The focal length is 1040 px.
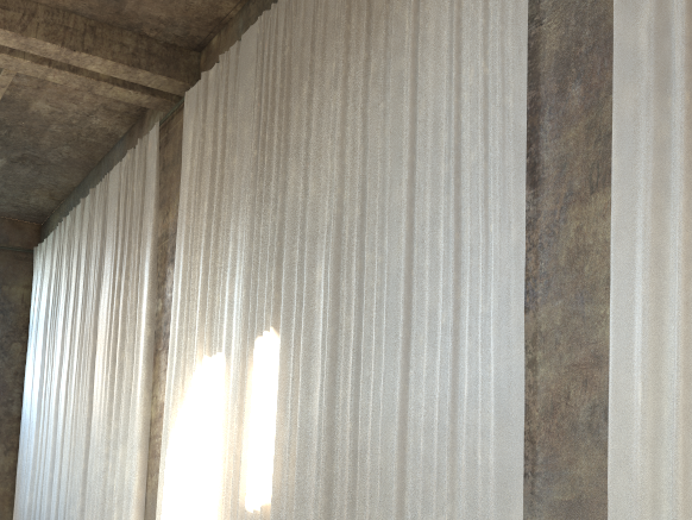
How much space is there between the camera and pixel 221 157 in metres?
14.2

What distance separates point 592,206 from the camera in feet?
26.0

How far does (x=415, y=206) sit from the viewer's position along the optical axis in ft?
32.2

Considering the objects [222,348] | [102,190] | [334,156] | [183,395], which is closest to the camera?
[334,156]

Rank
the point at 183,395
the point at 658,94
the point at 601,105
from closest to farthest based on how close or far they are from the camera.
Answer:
1. the point at 658,94
2. the point at 601,105
3. the point at 183,395

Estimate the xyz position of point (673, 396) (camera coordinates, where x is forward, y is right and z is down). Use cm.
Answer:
(655, 206, 86)

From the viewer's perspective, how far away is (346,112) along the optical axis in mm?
11376

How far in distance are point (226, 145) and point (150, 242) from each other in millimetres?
2803

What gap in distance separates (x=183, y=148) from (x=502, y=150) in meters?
7.82

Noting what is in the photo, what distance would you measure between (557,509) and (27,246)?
1826 cm

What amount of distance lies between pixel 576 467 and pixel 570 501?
0.84ft

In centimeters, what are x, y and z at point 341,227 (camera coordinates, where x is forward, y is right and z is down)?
(1098, -4, -32)

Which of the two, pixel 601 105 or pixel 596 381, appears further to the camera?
pixel 601 105

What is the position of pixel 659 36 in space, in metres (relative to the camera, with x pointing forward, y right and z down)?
(7.49, 2.13, -1.49)

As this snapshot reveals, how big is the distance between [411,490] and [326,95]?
4.83 meters

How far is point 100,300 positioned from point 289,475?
27.1ft

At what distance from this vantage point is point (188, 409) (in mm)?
13756

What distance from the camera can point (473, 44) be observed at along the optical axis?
9428 mm

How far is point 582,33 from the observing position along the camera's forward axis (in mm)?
8468

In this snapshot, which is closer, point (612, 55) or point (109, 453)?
point (612, 55)

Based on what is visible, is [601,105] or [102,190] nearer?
[601,105]

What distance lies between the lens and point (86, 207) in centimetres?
1998

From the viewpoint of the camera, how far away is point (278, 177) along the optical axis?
12.6 m
